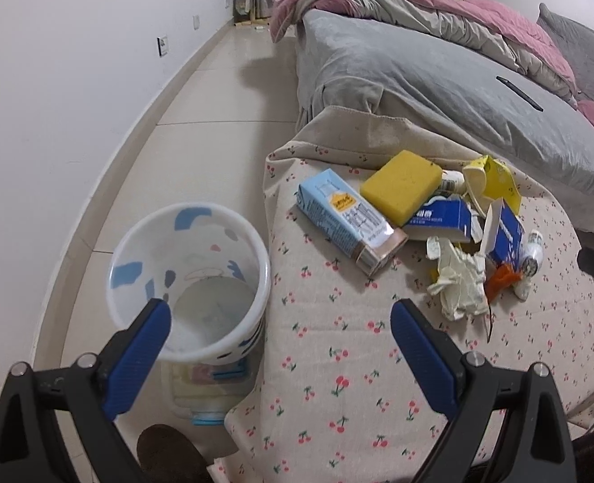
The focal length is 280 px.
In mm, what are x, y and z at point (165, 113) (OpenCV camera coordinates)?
(-538, -527, 959)

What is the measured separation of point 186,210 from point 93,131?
54.4 cm

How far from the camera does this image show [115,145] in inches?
26.44

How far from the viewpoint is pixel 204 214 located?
12.50 inches

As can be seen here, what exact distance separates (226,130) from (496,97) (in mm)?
842

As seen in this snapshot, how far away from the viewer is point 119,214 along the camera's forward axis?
667 mm

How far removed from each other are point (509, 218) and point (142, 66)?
3.599ft

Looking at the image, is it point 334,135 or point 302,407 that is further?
point 334,135

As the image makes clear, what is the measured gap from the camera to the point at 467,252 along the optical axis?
27.4cm

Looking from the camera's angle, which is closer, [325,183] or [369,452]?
[369,452]

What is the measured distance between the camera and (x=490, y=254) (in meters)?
0.24

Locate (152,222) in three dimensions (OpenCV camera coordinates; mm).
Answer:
(-174, -21, 300)

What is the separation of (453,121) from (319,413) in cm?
39.0

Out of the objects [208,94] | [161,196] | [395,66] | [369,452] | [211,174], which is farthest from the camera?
[208,94]

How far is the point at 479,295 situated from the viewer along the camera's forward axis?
222mm

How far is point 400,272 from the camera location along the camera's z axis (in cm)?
27.8

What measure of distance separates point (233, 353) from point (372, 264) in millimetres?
201

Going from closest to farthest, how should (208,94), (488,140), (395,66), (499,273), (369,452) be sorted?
(369,452)
(499,273)
(395,66)
(488,140)
(208,94)

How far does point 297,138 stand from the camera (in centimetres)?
35.9

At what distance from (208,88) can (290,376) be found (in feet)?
4.17

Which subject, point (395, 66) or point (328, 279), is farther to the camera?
point (395, 66)

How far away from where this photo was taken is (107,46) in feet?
1.63

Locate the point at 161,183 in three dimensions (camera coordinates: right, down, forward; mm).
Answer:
(-403, -170, 740)
